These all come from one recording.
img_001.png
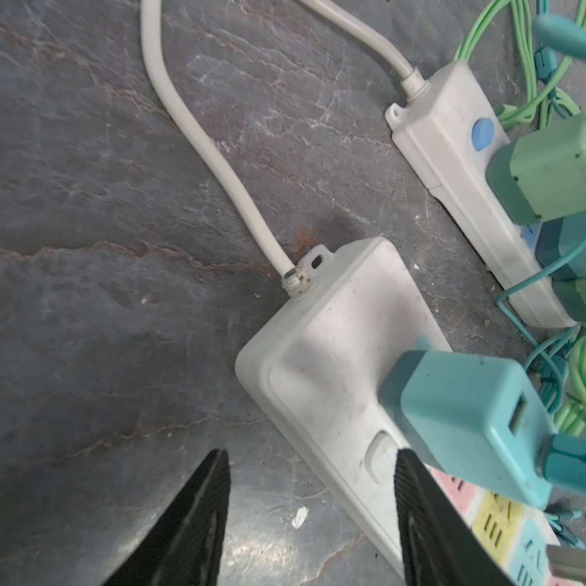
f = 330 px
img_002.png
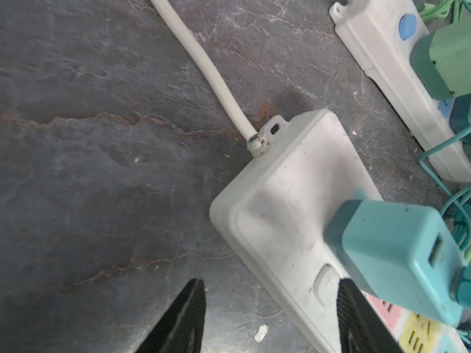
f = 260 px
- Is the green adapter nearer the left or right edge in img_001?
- Right
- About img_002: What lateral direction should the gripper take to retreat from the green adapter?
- Left
